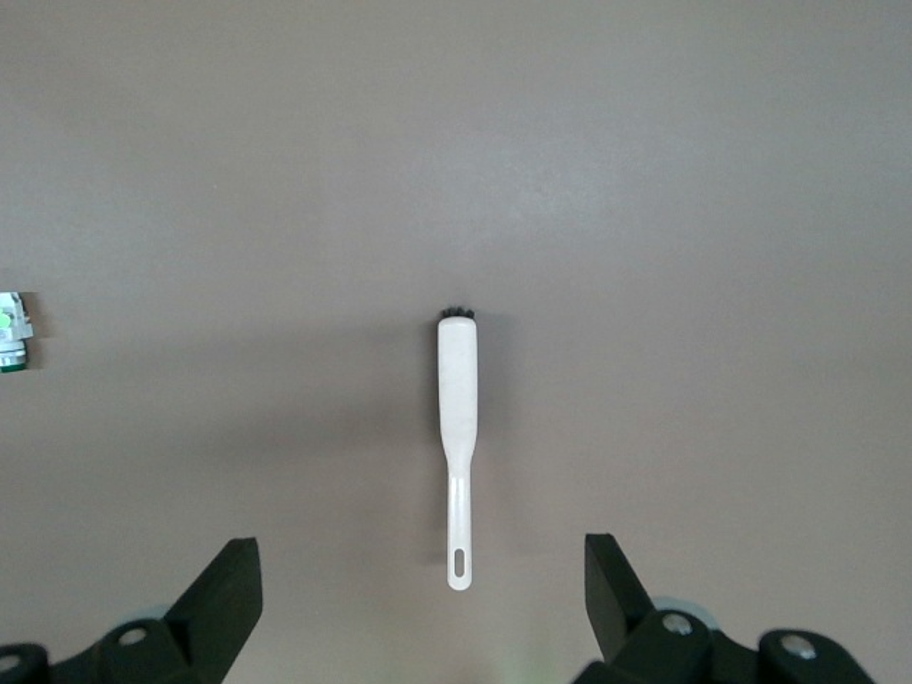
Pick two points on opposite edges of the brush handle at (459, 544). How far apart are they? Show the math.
Real span ≈ 12.1 cm
Endpoints: (459, 475), (459, 589)
Span in pixels = 589 - 475 = 114 px
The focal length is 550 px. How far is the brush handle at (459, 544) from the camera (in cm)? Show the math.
Distance from the camera = focal length · real span / span in pixels = 550 · 12.1 / 114 = 58.4 cm
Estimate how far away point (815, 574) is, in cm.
64.8
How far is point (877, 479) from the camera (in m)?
0.62
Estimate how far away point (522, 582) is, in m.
0.65
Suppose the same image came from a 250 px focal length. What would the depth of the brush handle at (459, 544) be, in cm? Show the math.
Distance from the camera = focal length · real span / span in pixels = 250 · 12.1 / 114 = 26.5 cm
